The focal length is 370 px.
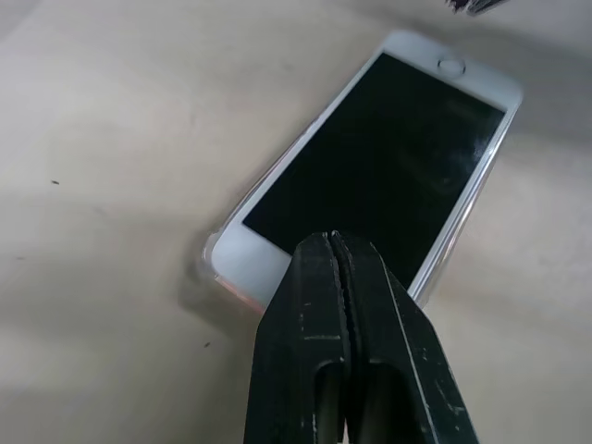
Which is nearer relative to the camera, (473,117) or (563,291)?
(563,291)

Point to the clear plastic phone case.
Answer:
(210, 266)

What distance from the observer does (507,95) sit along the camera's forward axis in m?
0.144

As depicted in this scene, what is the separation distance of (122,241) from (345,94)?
94 mm

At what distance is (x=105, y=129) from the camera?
12.6 centimetres

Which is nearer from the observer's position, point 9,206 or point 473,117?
point 9,206

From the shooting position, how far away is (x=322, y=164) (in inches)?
4.83

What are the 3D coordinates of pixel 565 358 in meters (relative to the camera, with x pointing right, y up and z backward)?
(0.076, -0.038, -0.101)

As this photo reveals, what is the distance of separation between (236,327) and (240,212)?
3.5 cm

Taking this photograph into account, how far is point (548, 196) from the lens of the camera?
0.127 meters

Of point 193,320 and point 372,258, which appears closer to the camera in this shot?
point 372,258

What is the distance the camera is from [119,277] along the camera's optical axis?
0.334ft

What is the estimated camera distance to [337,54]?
0.153 meters

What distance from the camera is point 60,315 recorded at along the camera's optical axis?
0.095 m

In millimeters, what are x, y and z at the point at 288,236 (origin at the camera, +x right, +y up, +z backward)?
(-2, -4, -109)

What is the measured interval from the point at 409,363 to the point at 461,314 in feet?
0.187

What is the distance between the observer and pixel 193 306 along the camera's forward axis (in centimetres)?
10.0

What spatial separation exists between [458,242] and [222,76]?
10.6 cm
